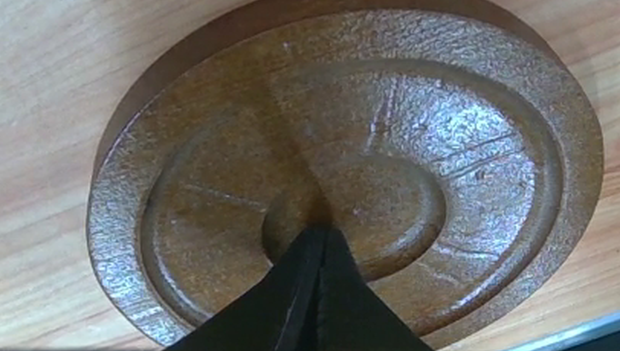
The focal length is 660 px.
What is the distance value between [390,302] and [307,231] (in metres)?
0.035

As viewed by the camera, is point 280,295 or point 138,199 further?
point 138,199

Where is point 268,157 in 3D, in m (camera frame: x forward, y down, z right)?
(0.126, -0.003, -0.008)

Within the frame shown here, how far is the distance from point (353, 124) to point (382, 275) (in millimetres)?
46

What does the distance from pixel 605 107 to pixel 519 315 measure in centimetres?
7.7

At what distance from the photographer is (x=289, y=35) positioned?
0.110 m

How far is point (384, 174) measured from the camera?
132 millimetres

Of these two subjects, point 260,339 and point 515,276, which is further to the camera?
point 515,276

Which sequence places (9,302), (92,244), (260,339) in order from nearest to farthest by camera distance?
(260,339)
(92,244)
(9,302)

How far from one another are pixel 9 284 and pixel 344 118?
3.41 inches

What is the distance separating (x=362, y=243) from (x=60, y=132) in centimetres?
6.6

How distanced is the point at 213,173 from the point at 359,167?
1.13 inches

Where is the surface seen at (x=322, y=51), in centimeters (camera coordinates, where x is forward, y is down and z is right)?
(11.2, -2.1, 0.2)

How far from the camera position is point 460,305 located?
165mm

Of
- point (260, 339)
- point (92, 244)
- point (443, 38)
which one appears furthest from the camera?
point (92, 244)

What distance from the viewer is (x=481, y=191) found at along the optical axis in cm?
13.9

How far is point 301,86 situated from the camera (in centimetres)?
11.6

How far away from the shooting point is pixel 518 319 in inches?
7.61

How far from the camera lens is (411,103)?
12.1 cm

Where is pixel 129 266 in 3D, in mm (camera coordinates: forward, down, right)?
(140, 19, -38)

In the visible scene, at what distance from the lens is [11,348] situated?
166 mm

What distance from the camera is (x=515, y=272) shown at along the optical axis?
0.521 feet

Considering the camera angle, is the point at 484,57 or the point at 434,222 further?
the point at 434,222
